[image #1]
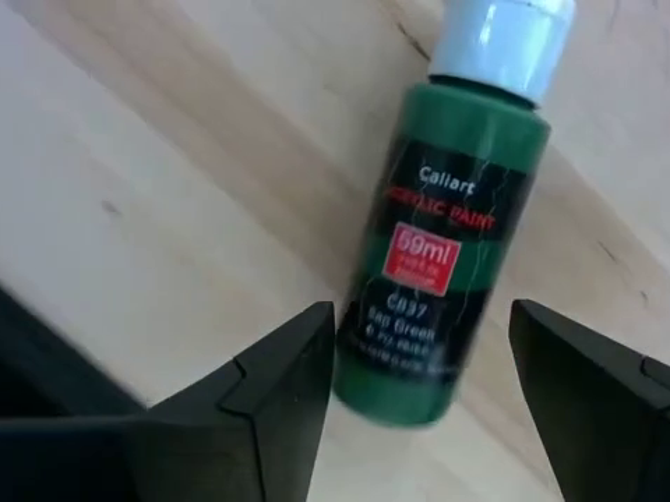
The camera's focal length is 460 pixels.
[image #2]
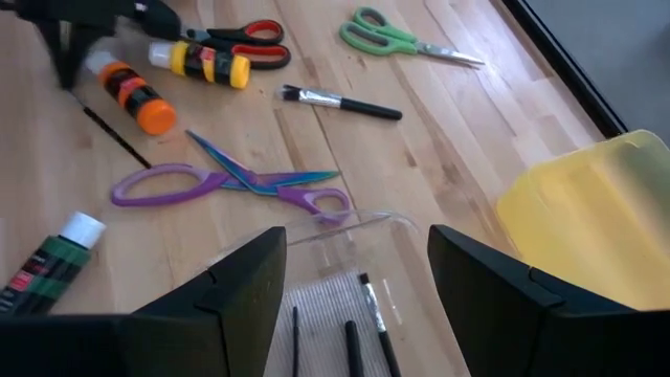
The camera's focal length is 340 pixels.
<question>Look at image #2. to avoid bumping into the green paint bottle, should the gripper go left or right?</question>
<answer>right</answer>
